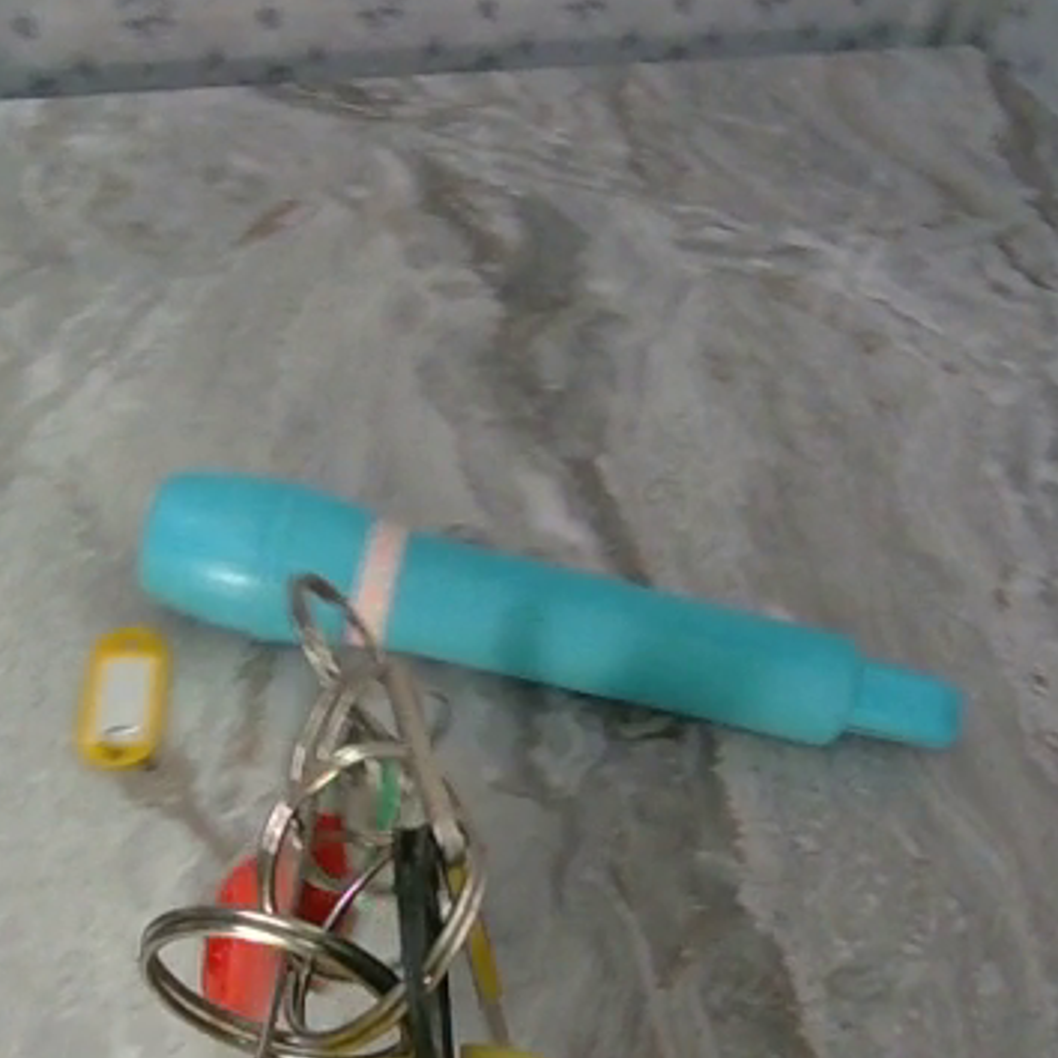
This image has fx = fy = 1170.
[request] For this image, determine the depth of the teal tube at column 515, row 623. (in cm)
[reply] 32.0
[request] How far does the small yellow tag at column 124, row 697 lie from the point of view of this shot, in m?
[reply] 0.322
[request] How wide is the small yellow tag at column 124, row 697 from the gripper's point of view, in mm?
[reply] 25
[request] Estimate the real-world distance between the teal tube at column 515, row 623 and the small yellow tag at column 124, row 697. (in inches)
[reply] 4.3
